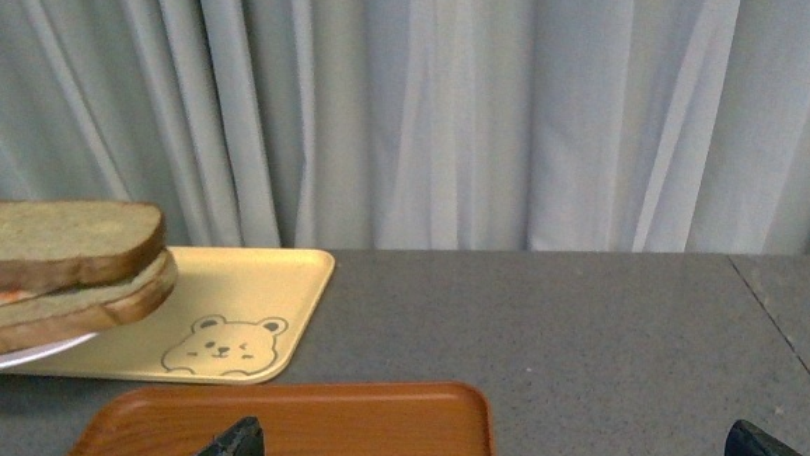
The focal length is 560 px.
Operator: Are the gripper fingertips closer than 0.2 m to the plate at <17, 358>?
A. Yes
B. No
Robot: B.
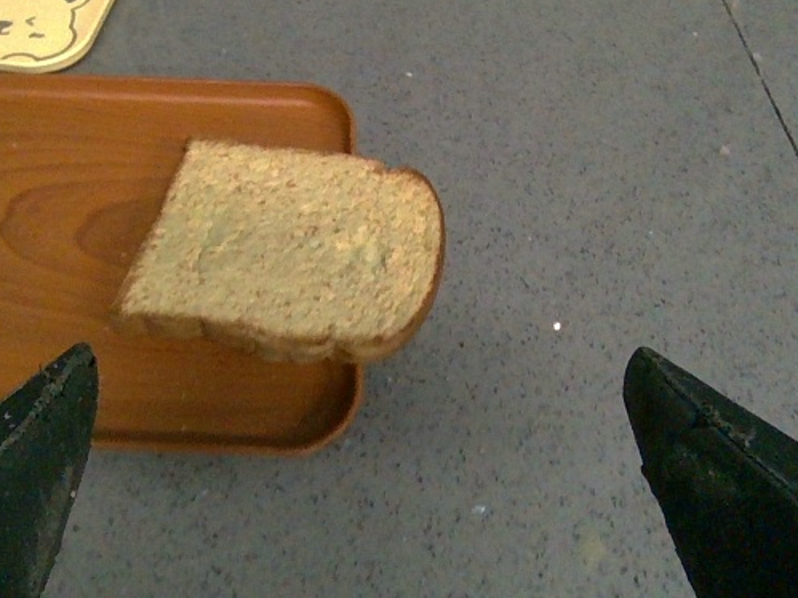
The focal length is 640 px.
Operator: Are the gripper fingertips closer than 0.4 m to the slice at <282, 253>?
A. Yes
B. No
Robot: A.
